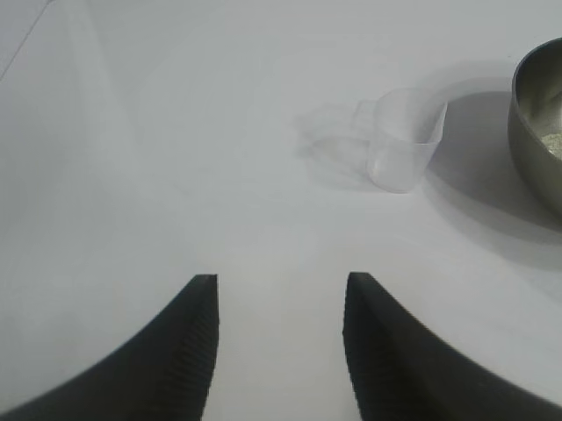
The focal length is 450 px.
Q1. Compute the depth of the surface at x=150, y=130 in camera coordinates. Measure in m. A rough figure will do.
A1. 0.49

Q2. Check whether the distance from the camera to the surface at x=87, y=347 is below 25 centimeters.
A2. nope

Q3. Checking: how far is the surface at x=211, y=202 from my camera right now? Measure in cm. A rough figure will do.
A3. 43

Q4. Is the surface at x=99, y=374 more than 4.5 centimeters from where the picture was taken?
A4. yep

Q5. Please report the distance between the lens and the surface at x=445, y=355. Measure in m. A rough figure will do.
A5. 0.08

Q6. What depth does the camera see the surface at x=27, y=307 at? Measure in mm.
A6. 378

